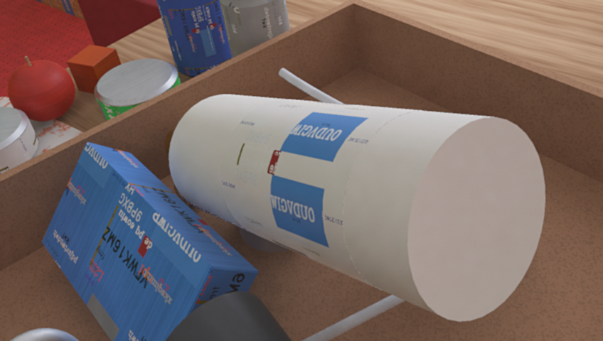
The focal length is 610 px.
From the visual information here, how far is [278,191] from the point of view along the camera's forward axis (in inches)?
12.20

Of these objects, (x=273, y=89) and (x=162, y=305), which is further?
(x=273, y=89)

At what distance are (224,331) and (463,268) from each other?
0.110 meters

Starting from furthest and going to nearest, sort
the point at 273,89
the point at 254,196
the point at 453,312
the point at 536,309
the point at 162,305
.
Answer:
the point at 273,89
the point at 536,309
the point at 162,305
the point at 254,196
the point at 453,312

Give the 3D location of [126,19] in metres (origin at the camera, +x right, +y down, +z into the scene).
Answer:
(-0.531, -0.459, 1.867)

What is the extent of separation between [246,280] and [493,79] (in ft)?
0.899

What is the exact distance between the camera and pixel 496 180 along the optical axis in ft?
0.859

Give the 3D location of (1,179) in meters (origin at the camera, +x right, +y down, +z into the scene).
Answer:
(-0.218, 0.006, 0.446)

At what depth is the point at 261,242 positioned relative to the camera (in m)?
0.452

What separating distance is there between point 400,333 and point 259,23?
0.988 ft

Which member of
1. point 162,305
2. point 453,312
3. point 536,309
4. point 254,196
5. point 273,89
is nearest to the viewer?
point 453,312

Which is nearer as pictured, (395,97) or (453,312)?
(453,312)

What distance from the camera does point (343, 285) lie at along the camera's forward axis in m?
0.423

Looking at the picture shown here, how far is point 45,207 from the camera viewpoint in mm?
477

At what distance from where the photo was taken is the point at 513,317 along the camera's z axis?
387mm

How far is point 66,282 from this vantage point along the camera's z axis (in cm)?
45.9

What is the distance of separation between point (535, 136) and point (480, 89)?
0.061 m

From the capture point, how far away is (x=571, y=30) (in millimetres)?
650

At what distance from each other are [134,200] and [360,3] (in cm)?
31.2

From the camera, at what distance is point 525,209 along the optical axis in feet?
0.907

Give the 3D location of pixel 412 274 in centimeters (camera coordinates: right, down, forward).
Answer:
(4.3, 4.1, 24.0)

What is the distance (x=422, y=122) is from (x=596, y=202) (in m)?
0.257
